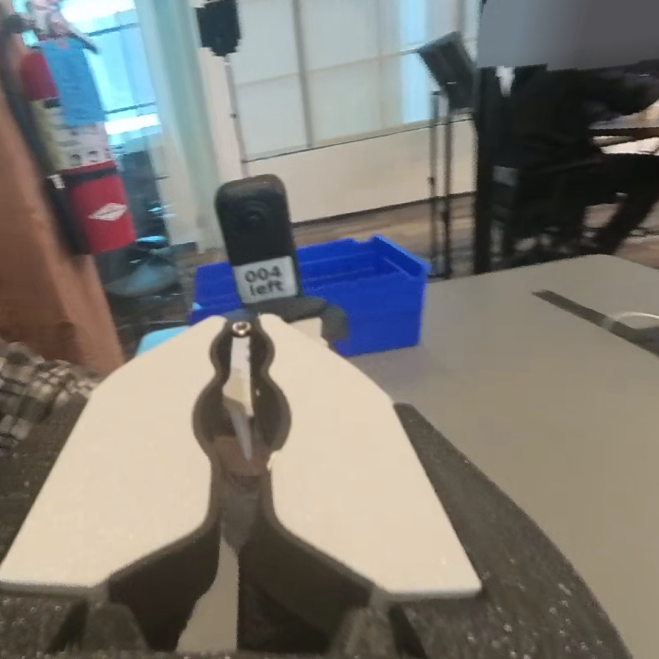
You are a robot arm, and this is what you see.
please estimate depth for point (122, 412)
3.3 in
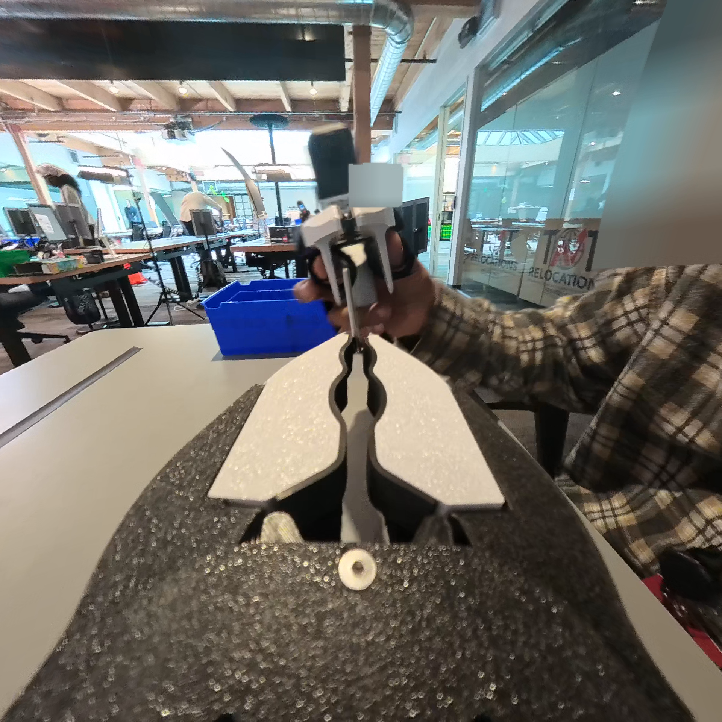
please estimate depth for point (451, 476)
2.7 in
